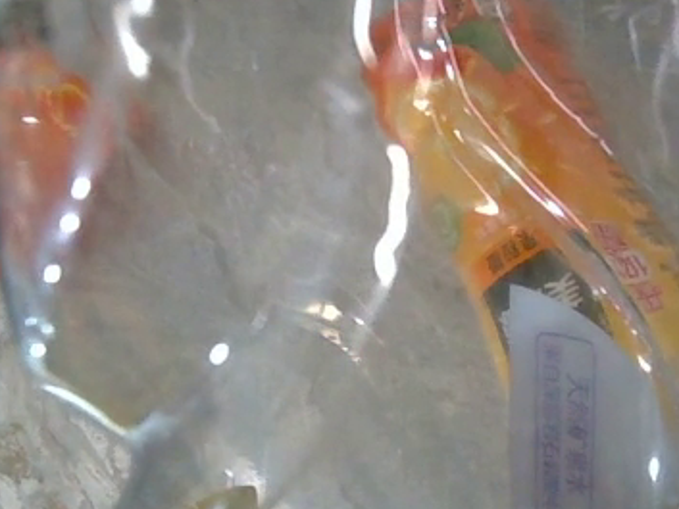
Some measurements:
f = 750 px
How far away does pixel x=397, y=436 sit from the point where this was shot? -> Looks like 24.6 centimetres.
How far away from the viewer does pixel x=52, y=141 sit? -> Close to 30.0 centimetres.
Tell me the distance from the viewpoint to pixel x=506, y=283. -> About 18.7 centimetres.
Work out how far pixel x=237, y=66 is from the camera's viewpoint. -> 29.7 centimetres from the camera.
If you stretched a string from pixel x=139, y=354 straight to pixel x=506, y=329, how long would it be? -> Roughly 15.6 centimetres.
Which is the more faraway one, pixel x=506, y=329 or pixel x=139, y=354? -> Pixel x=139, y=354, I'd say.
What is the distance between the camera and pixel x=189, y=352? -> 28.2 centimetres or so.
